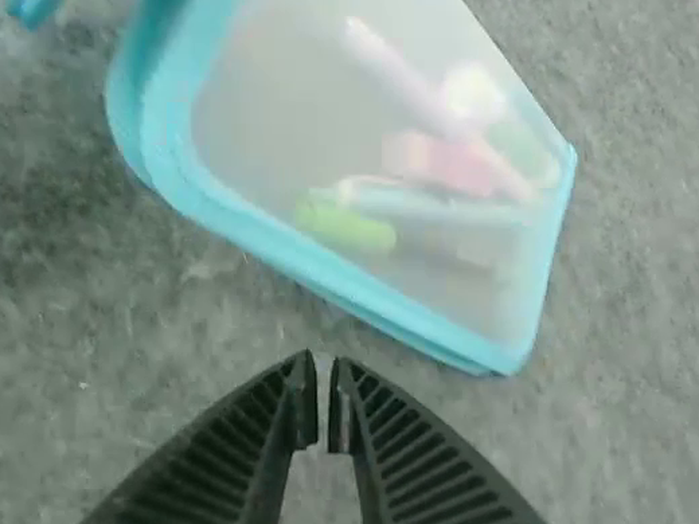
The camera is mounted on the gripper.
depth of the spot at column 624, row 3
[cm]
38.1 cm
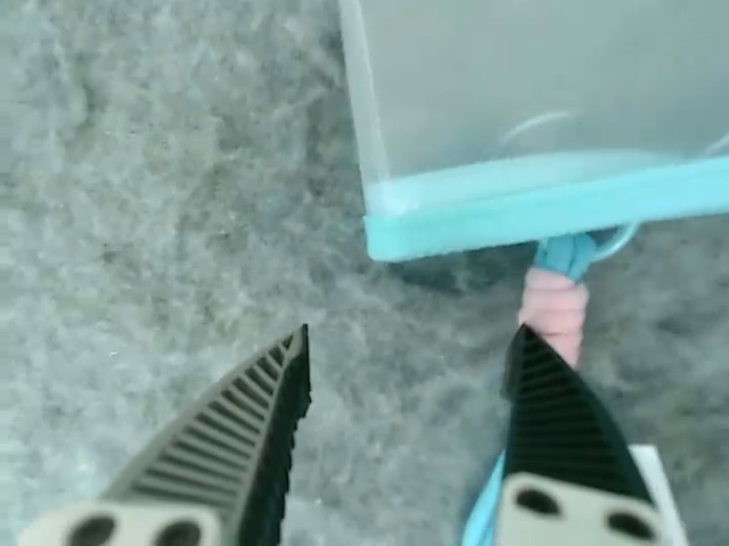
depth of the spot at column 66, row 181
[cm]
16.0 cm
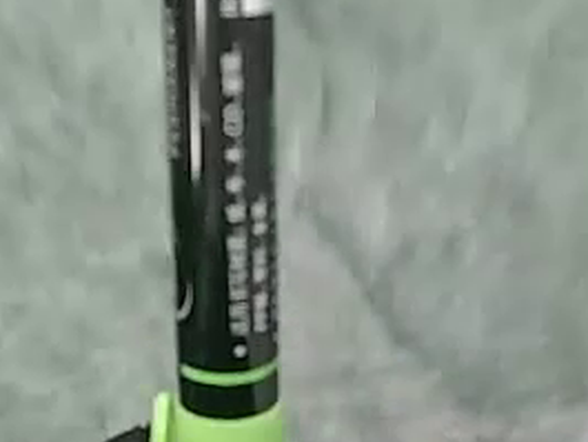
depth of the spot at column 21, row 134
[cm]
20.7 cm
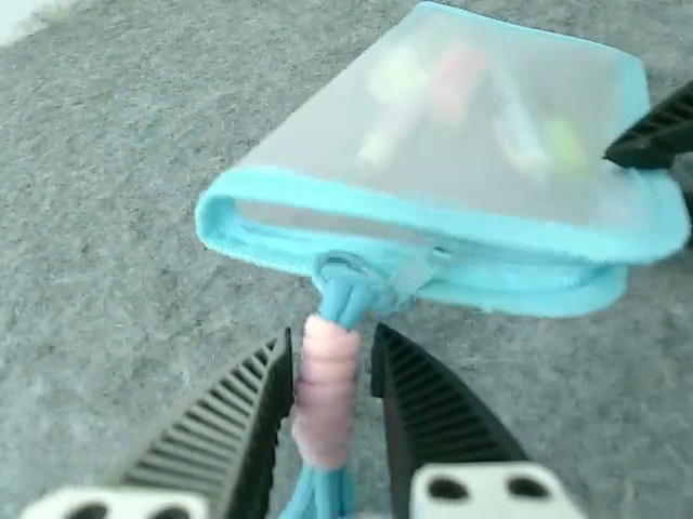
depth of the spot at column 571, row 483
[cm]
16.1 cm
